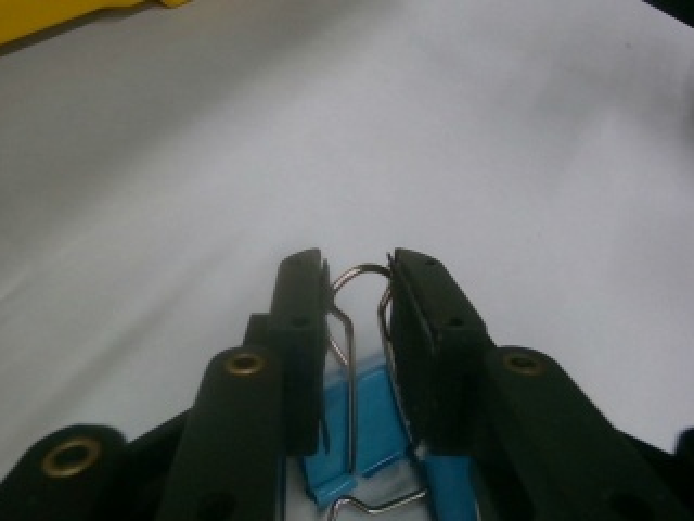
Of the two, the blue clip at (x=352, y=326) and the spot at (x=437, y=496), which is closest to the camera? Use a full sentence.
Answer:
Of the two, the blue clip at (x=352, y=326) and the spot at (x=437, y=496), the one nearest the camera is the spot at (x=437, y=496).
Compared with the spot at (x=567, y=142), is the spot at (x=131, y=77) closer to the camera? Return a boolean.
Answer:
True
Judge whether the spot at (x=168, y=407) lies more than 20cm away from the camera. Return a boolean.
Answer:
False
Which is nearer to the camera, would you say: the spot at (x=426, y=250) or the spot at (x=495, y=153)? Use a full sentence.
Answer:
Of the spot at (x=426, y=250) and the spot at (x=495, y=153), nearest the camera position is the spot at (x=426, y=250).
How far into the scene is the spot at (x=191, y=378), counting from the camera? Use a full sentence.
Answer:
In this image, the depth of the spot at (x=191, y=378) is roughly 12.2cm.
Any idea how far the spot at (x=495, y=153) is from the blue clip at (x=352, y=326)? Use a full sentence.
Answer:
The direct distance between the spot at (x=495, y=153) and the blue clip at (x=352, y=326) works out to 12.2cm.
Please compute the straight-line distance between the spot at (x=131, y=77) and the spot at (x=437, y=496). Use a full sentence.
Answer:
The distance separating the spot at (x=131, y=77) and the spot at (x=437, y=496) is roughly 17.4cm.
